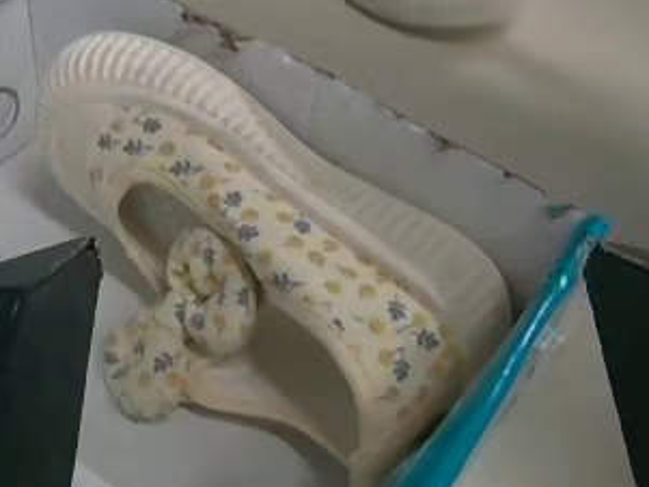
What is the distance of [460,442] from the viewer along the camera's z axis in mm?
175

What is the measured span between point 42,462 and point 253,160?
175 mm

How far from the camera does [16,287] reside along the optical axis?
0.078 meters

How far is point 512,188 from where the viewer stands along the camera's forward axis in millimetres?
232

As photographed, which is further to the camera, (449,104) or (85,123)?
(449,104)

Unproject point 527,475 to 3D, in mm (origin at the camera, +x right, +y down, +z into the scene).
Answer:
(62, 72, 269)

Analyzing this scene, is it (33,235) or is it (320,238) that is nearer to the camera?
(320,238)

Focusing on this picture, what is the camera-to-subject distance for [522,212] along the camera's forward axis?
0.765 feet

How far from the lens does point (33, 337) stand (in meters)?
0.077

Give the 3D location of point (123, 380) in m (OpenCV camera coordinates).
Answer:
(-0.060, 0.041, 0.253)

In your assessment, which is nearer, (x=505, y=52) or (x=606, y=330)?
(x=606, y=330)

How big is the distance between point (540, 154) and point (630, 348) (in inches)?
11.60

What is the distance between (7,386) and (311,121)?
19.9cm

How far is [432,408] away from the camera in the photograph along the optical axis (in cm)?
22.7

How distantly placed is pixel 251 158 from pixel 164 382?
7.0 cm

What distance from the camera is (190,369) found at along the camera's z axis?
0.255 meters

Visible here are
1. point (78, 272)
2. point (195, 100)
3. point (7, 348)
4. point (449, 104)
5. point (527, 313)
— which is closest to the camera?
point (7, 348)

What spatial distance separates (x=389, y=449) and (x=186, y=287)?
0.077 metres

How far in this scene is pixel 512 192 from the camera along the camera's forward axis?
0.232 meters

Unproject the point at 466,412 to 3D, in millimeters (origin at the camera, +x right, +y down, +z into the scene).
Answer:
(29, 35, 180)

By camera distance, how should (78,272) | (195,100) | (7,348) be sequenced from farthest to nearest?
(195,100) → (78,272) → (7,348)

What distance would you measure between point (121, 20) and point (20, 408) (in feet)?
0.752

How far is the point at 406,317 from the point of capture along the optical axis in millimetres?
229
